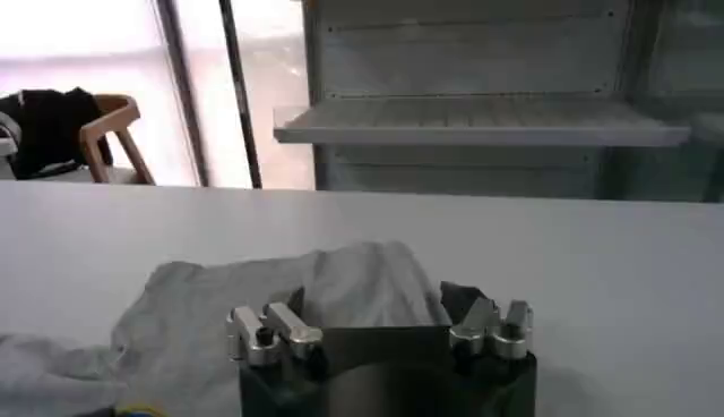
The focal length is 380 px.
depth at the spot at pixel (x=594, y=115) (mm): 861
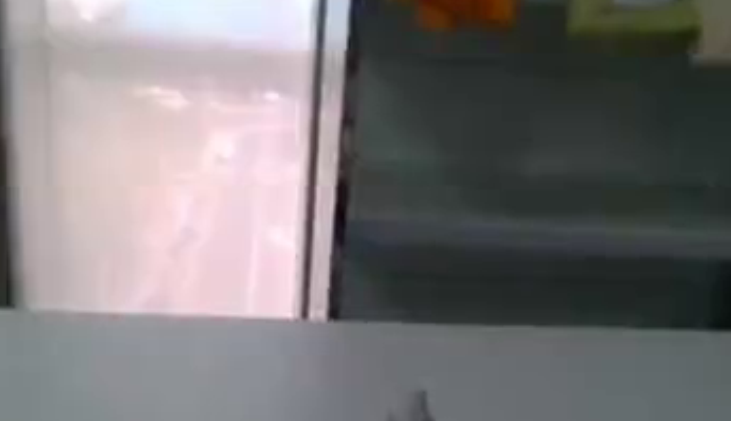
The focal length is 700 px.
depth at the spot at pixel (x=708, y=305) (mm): 1536
